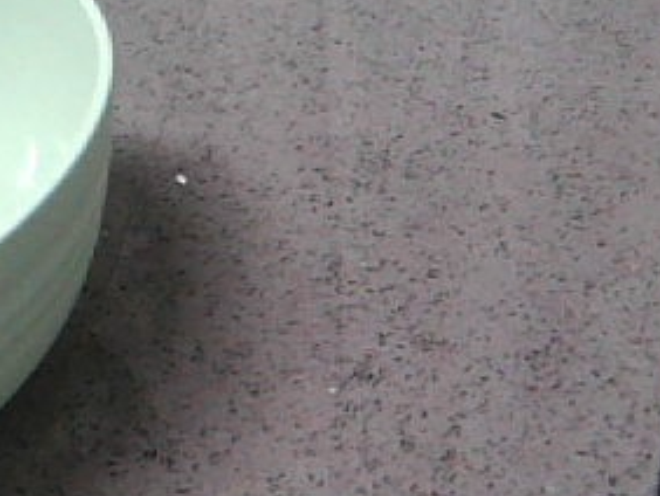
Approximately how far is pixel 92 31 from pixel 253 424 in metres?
0.115

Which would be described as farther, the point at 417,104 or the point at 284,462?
the point at 417,104

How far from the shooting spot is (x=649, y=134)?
1.350 ft

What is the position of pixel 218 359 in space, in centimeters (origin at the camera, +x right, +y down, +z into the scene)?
(-3.3, 3.2, 33.8)

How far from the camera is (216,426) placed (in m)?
0.320

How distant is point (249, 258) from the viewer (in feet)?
1.215

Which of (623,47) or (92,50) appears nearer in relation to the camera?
(92,50)

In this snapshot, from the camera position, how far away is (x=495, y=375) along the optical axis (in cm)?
33.1

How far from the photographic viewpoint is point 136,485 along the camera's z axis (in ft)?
1.004

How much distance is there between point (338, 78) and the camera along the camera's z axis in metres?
0.445

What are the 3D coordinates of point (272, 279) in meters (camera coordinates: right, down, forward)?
(-0.018, 0.010, 0.363)

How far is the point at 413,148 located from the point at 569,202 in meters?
0.059

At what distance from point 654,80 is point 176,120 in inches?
7.05

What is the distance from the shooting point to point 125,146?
0.417 m

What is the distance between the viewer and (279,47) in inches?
18.24

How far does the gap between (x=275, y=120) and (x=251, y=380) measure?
0.126 meters

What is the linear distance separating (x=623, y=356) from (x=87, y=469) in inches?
6.01

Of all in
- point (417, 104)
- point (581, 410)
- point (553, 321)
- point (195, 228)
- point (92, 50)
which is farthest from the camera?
point (417, 104)

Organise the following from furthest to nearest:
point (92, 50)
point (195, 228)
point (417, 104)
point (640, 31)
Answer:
point (640, 31), point (417, 104), point (195, 228), point (92, 50)

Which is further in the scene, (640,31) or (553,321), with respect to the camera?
(640,31)

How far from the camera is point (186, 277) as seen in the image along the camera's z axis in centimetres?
36.5

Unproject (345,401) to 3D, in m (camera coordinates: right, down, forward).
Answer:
(0.004, 0.043, 0.325)

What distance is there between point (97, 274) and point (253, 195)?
61mm
